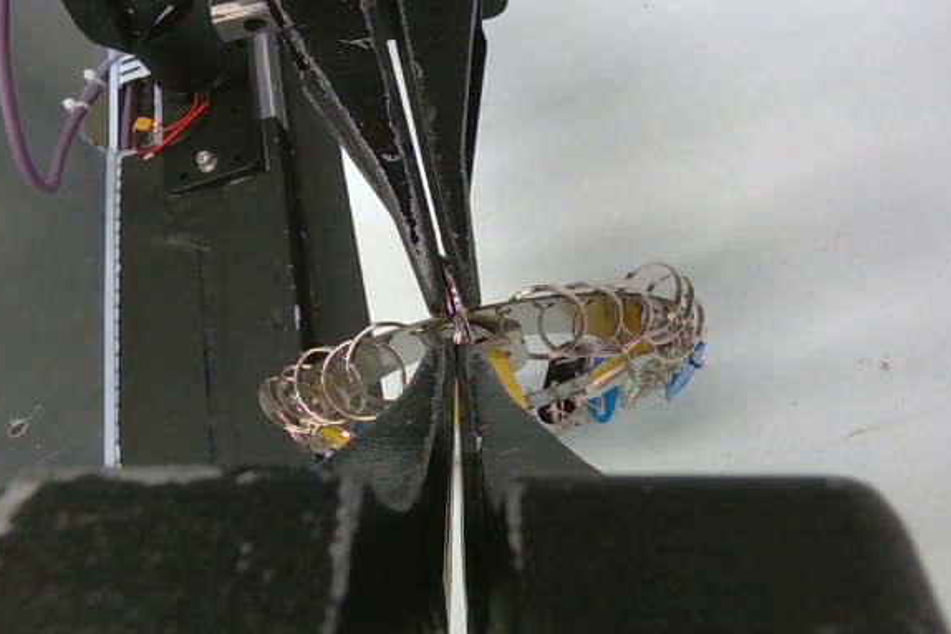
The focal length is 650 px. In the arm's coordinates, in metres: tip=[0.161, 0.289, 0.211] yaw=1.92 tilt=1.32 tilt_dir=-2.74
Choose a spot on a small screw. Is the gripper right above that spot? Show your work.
Small screw: at (207, 161)
Spot straight below the gripper: (538, 476)
Offset right in the picture ≈ -0.210 m
Offset up in the picture ≈ 0.209 m
Picture right, in the arm's axes = (cos(yaw), sin(yaw)) = (cos(1.92), sin(1.92)) = (-0.342, 0.940)
Picture up, in the arm's axes = (-sin(yaw), cos(yaw)) = (-0.940, -0.342)
Move = offset right · picture right + offset up · picture up = -0.210 · (-0.342, 0.940) + 0.209 · (-0.940, -0.342) = (-0.125, -0.269) m
Target = tip + move = (0.161, 0.289) + (-0.125, -0.269) = (0.036, 0.020) m
Length of the move = √((-0.125)² + (-0.269)²) = 0.297 m
Lined up (within 0.02 m)? 0.297 ≥ 0.02, so no
